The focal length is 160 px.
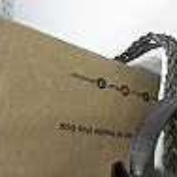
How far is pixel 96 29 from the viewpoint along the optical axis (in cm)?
69.8

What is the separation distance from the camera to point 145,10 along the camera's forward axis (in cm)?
50.1

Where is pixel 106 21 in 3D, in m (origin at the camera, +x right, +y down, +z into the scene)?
(0.071, -0.260, 0.638)

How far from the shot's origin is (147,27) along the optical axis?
53.4 centimetres

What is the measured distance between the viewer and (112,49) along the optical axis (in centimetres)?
71.6

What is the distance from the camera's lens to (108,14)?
2.004 feet

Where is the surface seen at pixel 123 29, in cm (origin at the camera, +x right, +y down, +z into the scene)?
(13.1, -22.1, 60.6)

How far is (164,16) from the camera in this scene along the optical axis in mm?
472

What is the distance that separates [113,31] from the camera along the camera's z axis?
643mm

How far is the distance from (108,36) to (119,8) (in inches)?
5.31

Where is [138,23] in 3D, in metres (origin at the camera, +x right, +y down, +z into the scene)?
(0.170, -0.221, 0.548)

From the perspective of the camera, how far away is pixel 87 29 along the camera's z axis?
73.7 cm

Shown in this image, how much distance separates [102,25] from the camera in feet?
2.174
